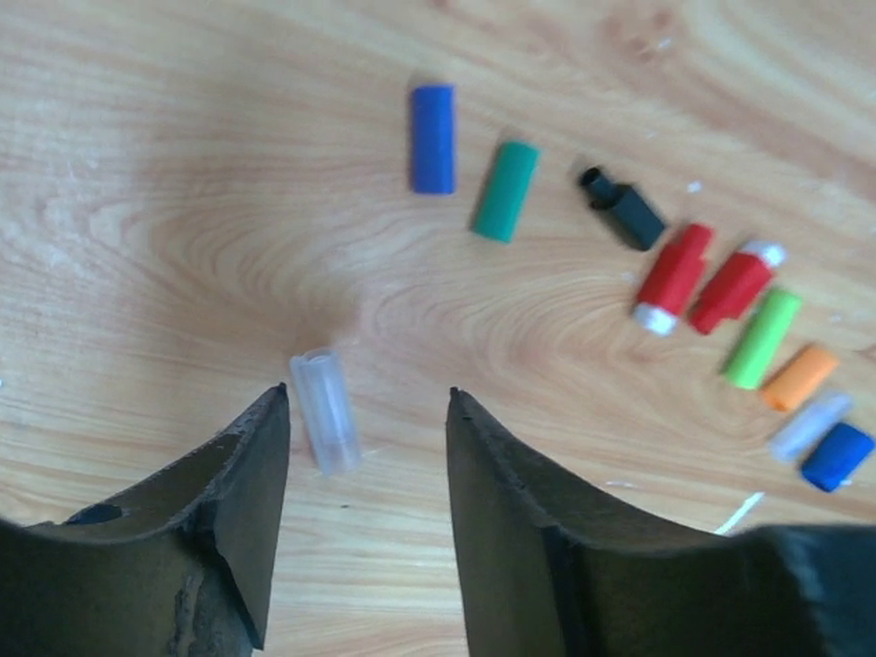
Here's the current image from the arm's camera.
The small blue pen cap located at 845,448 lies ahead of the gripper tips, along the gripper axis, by 4.9 centimetres.
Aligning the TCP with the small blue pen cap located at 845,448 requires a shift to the right.
